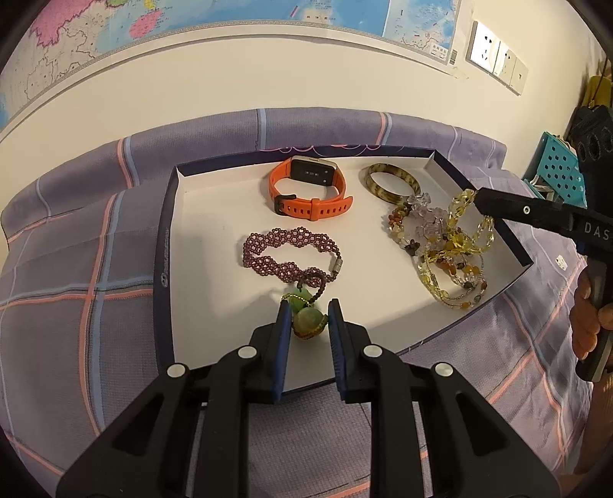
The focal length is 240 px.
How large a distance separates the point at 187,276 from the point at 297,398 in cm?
10.4

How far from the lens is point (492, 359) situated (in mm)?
123

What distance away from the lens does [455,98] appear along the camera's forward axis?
292 mm

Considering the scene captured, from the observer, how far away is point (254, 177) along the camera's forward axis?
208 mm

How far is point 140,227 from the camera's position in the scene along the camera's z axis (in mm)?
164

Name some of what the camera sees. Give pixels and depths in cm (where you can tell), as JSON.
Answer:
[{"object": "teal perforated basket", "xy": [559, 168]}, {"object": "purple beaded bracelet", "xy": [285, 253]}, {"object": "orange smartwatch", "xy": [307, 190], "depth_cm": 20.9}, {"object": "brown striped bangle", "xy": [390, 184]}, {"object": "shallow white box tray", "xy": [215, 237], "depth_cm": 16.6}, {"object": "green stone pendant", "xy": [306, 321], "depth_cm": 12.3}]

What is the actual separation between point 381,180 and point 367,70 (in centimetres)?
15.9

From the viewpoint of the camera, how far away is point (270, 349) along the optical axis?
8.3cm

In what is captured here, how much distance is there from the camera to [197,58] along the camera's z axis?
0.555ft

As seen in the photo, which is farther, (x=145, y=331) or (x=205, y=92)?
(x=205, y=92)

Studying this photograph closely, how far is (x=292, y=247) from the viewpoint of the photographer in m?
0.169

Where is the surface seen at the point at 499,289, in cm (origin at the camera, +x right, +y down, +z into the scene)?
(17.8, 3.9, 16.3)

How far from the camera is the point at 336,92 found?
25.2cm

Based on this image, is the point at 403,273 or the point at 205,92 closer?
the point at 403,273

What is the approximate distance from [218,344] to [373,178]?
0.685 ft

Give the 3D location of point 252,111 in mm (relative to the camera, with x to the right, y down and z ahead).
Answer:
(-64, -157, 234)

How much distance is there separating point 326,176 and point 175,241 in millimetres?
139
